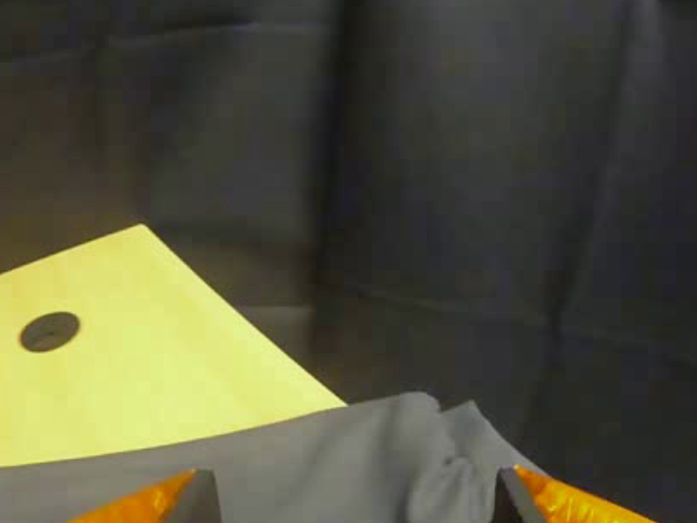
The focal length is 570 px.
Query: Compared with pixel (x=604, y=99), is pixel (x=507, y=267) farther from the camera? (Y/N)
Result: Y
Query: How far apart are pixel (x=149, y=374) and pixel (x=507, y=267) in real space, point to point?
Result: about 36.1 cm
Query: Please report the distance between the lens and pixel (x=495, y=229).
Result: about 53.9 cm
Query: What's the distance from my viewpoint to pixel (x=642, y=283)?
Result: about 48.7 cm
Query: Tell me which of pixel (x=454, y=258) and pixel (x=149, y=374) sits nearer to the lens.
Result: pixel (x=149, y=374)
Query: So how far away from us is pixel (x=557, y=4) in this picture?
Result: about 43.5 cm
